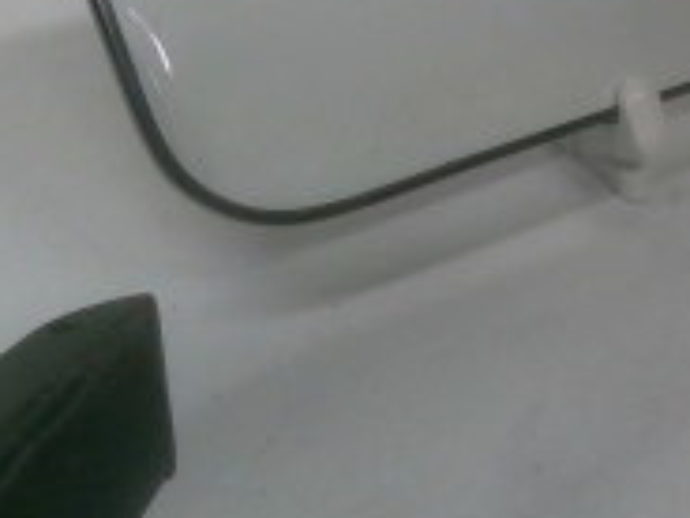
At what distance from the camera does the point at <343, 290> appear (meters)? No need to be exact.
~0.21 meters.
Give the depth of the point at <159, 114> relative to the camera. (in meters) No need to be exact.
~0.18 meters.
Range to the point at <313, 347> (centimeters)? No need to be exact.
~20 centimeters.
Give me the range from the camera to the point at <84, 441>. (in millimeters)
~74 millimeters.
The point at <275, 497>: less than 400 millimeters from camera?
Yes.
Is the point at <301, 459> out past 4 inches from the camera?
Yes.
